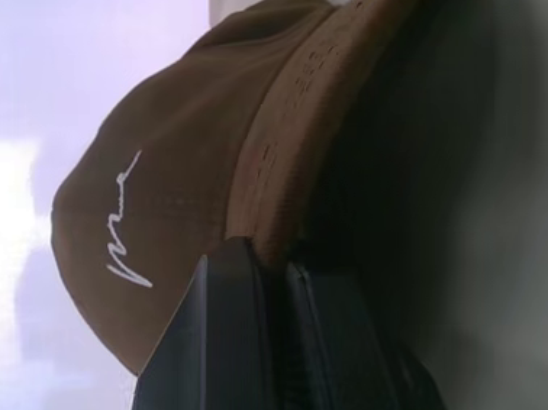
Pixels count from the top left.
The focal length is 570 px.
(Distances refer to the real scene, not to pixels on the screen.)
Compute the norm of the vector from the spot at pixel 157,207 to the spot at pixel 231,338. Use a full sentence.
In the real scene, the spot at pixel 157,207 and the spot at pixel 231,338 are separated by 10 cm, point to point.
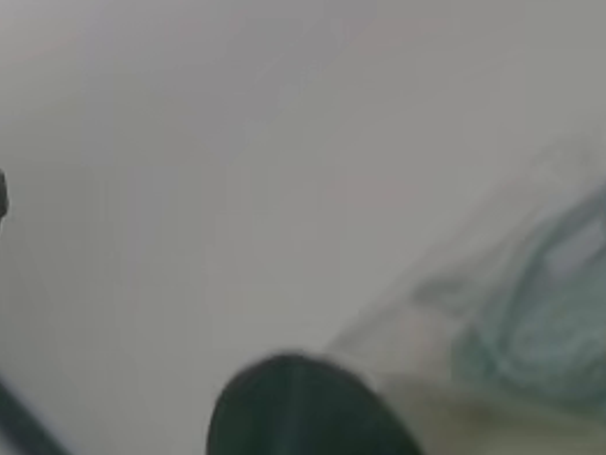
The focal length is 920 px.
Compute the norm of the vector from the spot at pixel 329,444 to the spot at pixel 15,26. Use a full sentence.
In the real scene, the spot at pixel 329,444 and the spot at pixel 15,26 are separated by 45 cm, point to point.
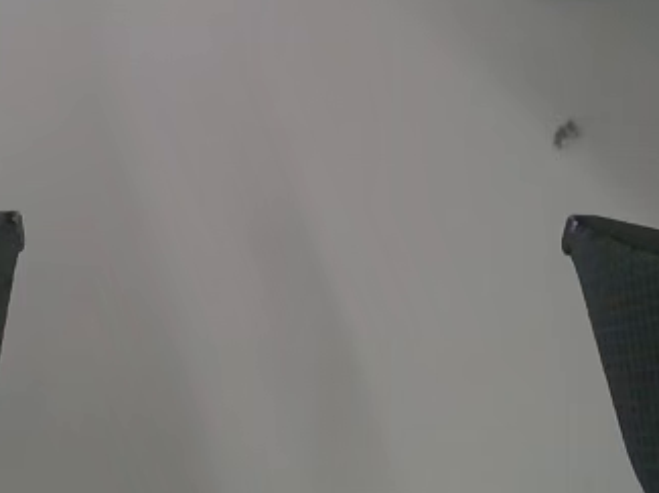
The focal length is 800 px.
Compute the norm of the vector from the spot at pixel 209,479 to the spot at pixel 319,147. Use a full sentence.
In the real scene, the spot at pixel 209,479 and the spot at pixel 319,147 are separated by 10 cm, point to point.
